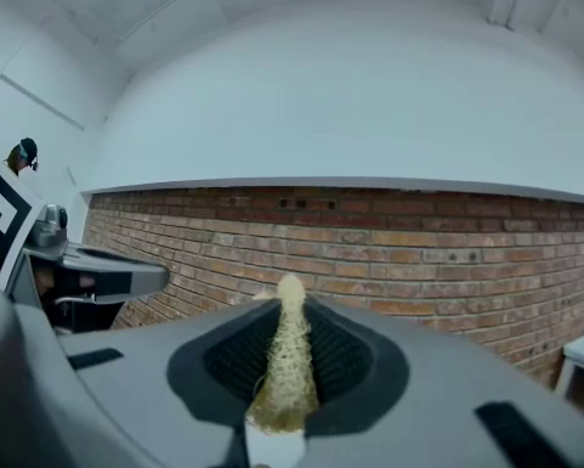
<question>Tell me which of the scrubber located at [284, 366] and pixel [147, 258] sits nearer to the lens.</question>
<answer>scrubber located at [284, 366]</answer>
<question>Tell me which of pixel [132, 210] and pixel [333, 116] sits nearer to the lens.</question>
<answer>pixel [333, 116]</answer>
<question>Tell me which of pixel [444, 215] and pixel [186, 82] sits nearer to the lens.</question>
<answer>pixel [444, 215]</answer>
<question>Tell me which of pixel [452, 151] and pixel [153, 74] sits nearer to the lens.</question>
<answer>pixel [452, 151]</answer>
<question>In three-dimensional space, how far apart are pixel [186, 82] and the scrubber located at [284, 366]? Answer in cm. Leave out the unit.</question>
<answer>151.9</answer>
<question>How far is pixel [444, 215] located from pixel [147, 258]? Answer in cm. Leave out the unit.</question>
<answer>145.0</answer>
